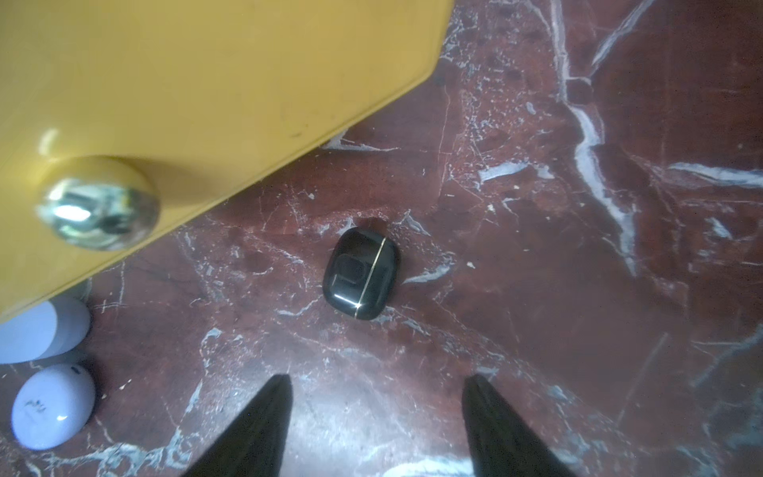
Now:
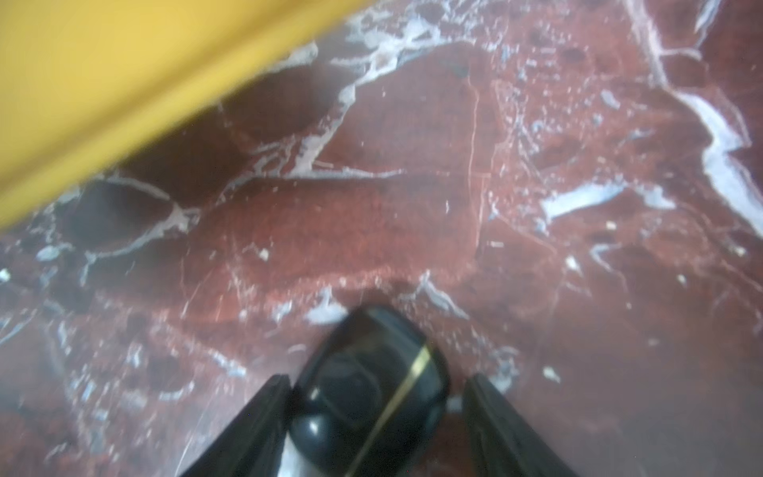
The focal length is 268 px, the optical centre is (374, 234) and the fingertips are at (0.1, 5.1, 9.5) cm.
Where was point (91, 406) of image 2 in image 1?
[212, 278]
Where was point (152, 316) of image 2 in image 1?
[243, 230]
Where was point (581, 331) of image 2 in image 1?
[490, 244]
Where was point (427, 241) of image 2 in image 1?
[410, 191]
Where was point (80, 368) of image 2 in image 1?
[203, 258]
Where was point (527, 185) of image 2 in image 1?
[472, 161]
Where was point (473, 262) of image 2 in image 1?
[436, 205]
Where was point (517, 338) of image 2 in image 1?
[455, 246]
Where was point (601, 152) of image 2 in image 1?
[519, 142]
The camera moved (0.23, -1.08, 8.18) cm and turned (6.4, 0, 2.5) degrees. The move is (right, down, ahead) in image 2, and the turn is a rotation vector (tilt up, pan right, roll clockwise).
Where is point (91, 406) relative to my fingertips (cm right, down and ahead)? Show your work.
In image 1: (212, 278)
Lens distortion: small
With the camera's turn undone = (212, 278) rotated by (-6.4, 0, -2.5) degrees = (210, 317)
Parallax in x = 210 - 91 = 119 px
Pixels from centre = 210 - 374 = -164 px
Depth = (focal length * move right - pixels from centre * move ahead) / parallax = (268 * 0.23 - (-164) * 8.18) / 119 = (61.64 - (-1341.52)) / 119 = 1403.16 / 119 = 11.8 cm
Right of the camera ~ -12.5 cm
Down from the camera ~ 7.1 cm
From the fingertips = (right, down, depth) - fingertips = (-12.5, 7.1, 11.8) - (0.1, 5.1, 9.5) = (-12.6, 2.0, 2.3) cm
Would the fingertips close on that exact spot? no
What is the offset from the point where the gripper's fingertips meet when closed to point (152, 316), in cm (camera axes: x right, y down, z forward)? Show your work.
In image 1: (243, 230)
Lens distortion: small
With the camera's turn undone = (243, 230) rotated by (-6.4, 0, -2.5) degrees = (243, 266)
Parallax in x = 243 - 152 = 91 px
Pixels from centre = 243 - 374 = -131 px
Depth = (focal length * move right - pixels from centre * move ahead) / parallax = (268 * 0.23 - (-131) * 8.18) / 91 = (61.64 - (-1071.58)) / 91 = 1133.22 / 91 = 12.5 cm
Right of the camera ~ -10.4 cm
Down from the camera ~ 3.5 cm
From the fingertips = (right, down, depth) - fingertips = (-10.4, 3.5, 12.5) - (0.1, 5.1, 9.5) = (-10.5, -1.6, 3.0) cm
Would the fingertips close on that exact spot? no
